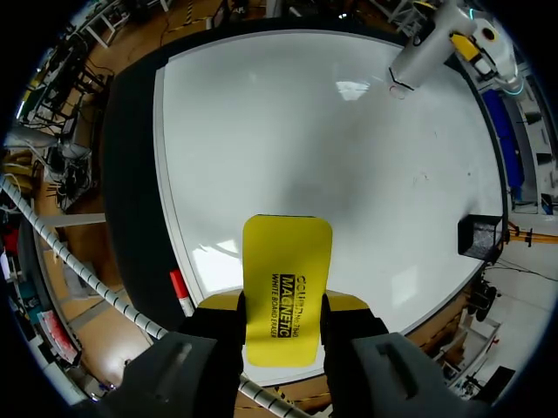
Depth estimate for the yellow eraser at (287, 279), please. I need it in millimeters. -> Estimated at 89 millimeters.
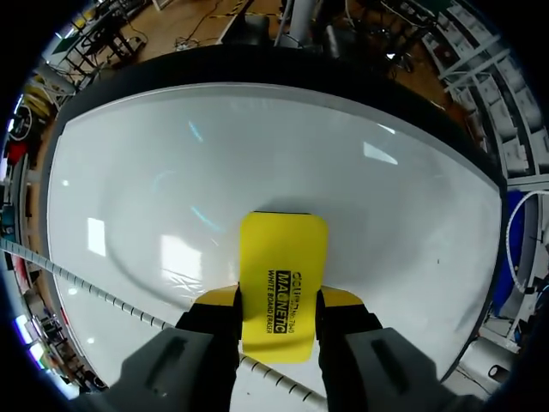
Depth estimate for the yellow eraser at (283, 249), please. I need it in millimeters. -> Estimated at 89 millimeters.
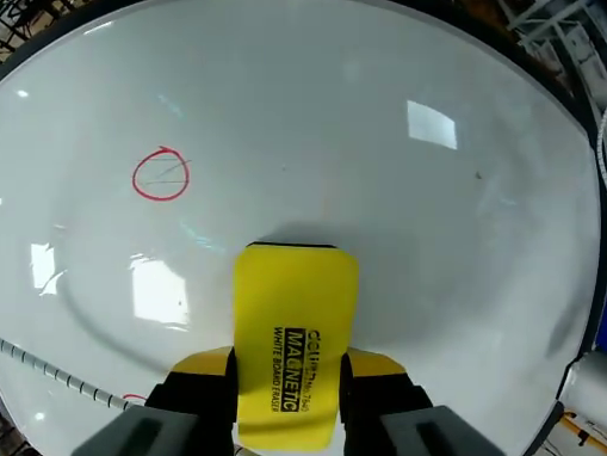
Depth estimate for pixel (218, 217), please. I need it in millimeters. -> Estimated at 118 millimeters.
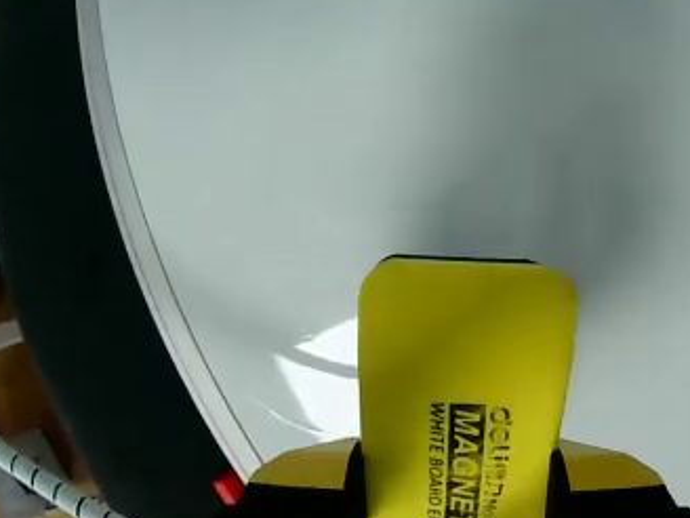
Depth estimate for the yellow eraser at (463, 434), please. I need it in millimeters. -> Estimated at 86 millimeters.
